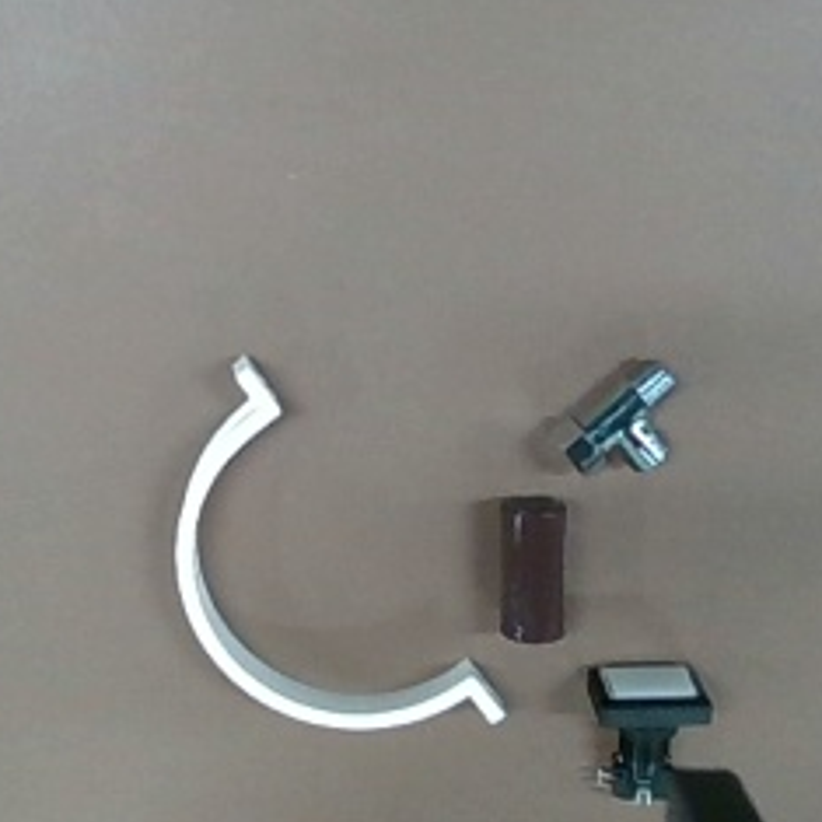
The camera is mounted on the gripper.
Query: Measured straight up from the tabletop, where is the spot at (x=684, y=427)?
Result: 0.0 inches
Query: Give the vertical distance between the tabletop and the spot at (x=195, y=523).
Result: 0.6 inches
